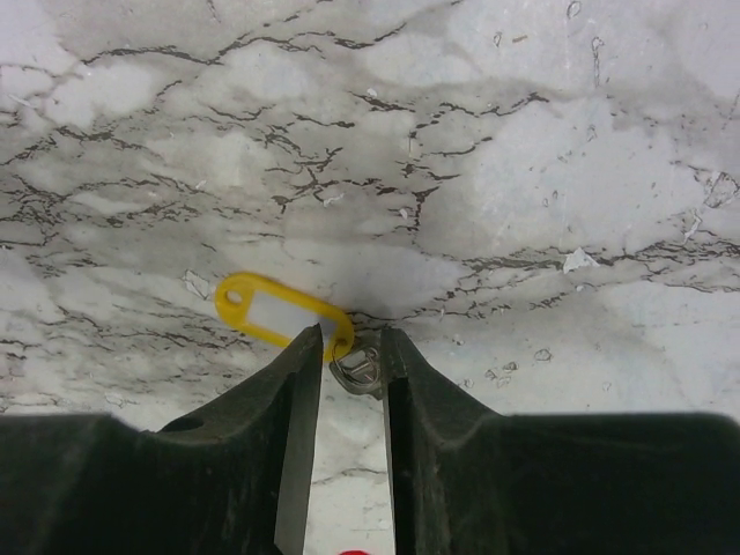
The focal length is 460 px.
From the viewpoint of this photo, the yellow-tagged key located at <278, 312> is 15.5cm away.
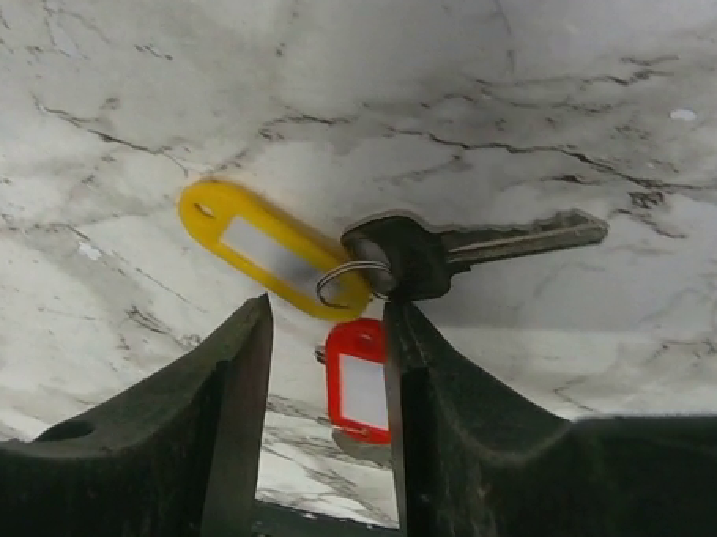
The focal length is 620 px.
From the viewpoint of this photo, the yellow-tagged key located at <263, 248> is 14.2cm away.
